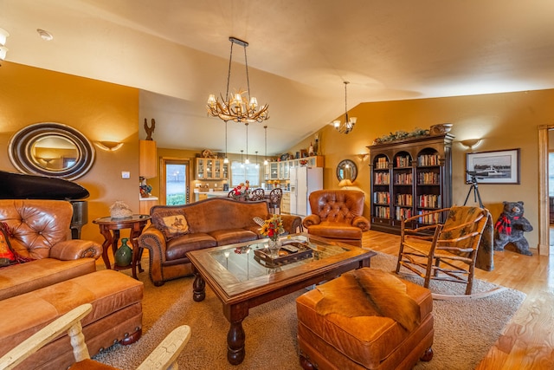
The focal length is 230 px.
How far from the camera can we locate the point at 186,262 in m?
2.66

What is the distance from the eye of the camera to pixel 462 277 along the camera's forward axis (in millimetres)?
2689

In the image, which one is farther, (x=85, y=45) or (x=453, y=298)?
(x=85, y=45)

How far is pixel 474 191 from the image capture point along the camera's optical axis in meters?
4.12

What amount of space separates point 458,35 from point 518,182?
9.97 feet

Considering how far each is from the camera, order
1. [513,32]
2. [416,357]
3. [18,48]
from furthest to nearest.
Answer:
[18,48] > [513,32] > [416,357]

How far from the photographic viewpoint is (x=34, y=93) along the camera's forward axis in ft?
11.4

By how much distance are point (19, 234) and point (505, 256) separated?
6.05 meters

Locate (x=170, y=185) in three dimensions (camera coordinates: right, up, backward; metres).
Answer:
(-3.35, 0.00, -7.20)

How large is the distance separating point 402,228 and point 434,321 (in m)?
1.07

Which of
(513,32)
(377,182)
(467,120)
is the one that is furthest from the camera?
(377,182)

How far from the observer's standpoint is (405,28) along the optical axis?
7.45 feet

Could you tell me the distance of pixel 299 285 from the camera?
1.72 meters

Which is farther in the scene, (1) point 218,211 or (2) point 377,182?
(2) point 377,182

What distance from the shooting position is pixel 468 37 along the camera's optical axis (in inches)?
88.7

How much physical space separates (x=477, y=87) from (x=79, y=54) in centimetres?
608

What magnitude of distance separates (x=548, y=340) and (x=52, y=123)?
6162 mm

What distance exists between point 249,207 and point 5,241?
2594 millimetres

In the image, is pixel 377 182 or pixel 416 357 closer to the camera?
pixel 416 357

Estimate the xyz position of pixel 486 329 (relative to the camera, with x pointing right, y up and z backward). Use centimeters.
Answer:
(163, -112, -176)

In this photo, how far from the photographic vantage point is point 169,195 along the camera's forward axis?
716 cm

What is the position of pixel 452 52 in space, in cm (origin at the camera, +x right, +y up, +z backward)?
(197, 149, -256)

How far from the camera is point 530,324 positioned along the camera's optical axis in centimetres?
184
